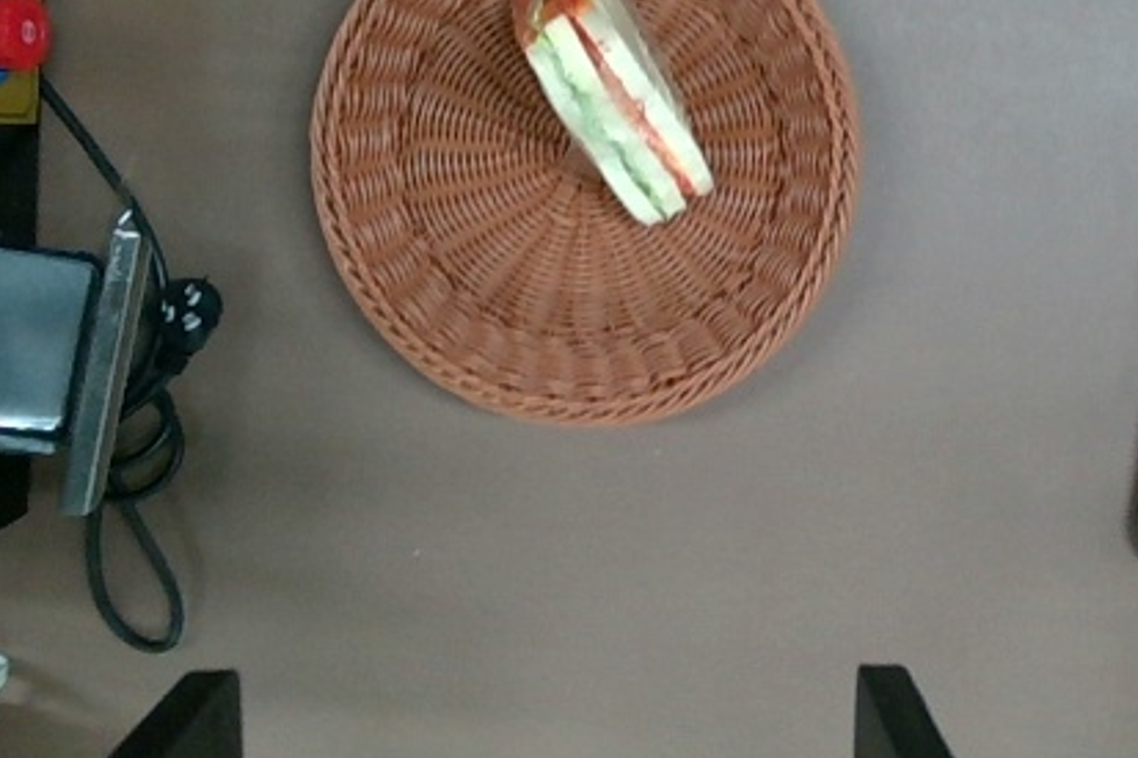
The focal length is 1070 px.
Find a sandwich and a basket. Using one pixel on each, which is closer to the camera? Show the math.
Sandwich: pixel (610, 89), depth ≈ 52.4 cm
Basket: pixel (472, 268), depth ≈ 61.3 cm
Comparison: 52.4 < 61.3
Answer: sandwich
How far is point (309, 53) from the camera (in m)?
0.611
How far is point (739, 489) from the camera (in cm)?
65.2
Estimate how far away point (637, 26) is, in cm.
57.9
